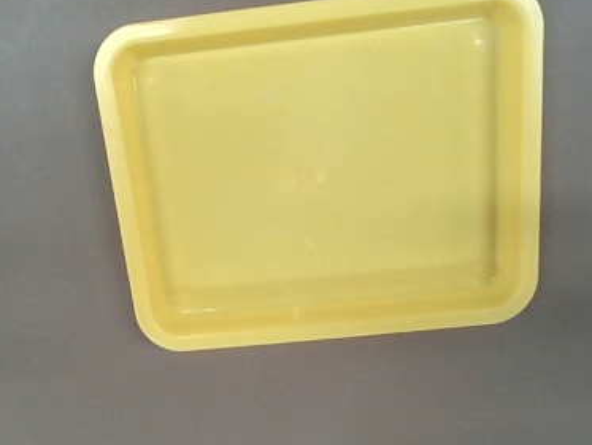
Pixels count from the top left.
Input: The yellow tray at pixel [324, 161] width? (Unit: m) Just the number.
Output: 0.331
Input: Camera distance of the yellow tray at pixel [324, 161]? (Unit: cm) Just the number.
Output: 50.3
